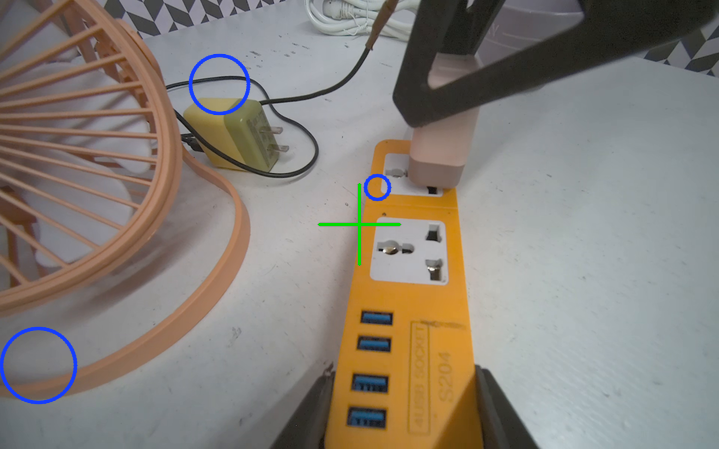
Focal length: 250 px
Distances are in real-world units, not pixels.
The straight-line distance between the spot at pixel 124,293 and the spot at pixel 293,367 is 11.4cm.
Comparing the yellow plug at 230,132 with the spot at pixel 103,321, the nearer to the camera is the spot at pixel 103,321.
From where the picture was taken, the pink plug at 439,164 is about 11.9cm away.
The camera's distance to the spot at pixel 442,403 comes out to 8.5cm.
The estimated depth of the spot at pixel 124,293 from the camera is 14.7cm.
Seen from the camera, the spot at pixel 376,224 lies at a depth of 12.8cm.
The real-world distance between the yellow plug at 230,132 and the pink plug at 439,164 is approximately 14.8cm.
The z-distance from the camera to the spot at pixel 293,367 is 12.0cm.
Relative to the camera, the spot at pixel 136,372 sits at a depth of 12.1cm.
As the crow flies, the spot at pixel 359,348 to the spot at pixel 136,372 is 11.3cm.
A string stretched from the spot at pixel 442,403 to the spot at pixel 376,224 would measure 7.4cm.
